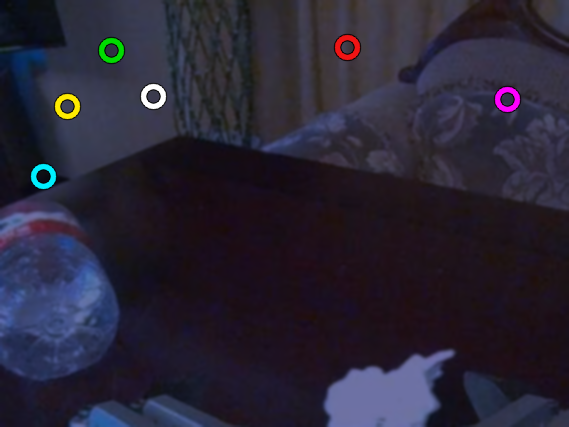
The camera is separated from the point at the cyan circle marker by eight feet.
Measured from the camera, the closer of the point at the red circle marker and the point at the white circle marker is the point at the red circle marker.
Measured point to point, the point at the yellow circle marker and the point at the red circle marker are four feet apart.
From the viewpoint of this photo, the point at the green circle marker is nine feet away.
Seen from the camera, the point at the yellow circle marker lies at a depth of eight feet.
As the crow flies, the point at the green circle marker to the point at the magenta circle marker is six feet.
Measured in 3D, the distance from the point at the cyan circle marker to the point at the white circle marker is two feet.
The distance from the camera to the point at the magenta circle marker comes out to four feet.
